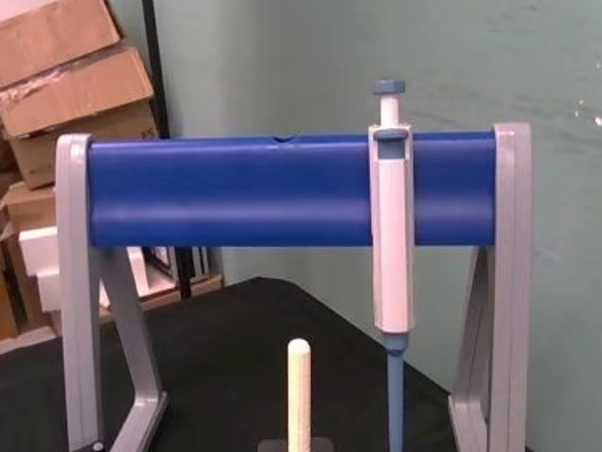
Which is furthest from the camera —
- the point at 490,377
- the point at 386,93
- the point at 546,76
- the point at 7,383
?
the point at 546,76

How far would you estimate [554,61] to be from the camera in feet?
2.384

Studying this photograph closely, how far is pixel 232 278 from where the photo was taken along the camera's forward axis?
1.727m

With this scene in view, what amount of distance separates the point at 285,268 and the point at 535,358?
684 mm

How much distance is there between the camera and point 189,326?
28.11 inches

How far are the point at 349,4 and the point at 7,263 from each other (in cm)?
150.7

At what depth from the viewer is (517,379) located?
39.5cm

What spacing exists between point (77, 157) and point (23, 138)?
4.377 feet

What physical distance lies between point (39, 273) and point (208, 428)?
1225 millimetres

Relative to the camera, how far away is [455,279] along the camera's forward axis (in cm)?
95.0

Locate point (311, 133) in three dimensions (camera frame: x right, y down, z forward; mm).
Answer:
(18, -172, 1188)

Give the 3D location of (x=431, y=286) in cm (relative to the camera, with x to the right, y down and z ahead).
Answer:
(20.2, 9.4, 100.1)

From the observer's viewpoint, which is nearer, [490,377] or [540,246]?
[490,377]

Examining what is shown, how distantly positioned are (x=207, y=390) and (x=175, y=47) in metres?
1.236

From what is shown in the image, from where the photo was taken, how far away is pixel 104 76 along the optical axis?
1.615m

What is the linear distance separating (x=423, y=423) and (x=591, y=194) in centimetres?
35.2

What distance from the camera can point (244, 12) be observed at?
129.4cm

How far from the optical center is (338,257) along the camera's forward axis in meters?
1.223

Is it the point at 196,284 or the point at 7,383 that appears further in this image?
the point at 196,284

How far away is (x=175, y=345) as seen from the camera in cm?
67.9

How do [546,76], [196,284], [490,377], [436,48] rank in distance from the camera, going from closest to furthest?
[490,377], [546,76], [436,48], [196,284]

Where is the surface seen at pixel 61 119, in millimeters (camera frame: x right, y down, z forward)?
(-616, -274, 1582)

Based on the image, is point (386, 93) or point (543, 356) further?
point (543, 356)
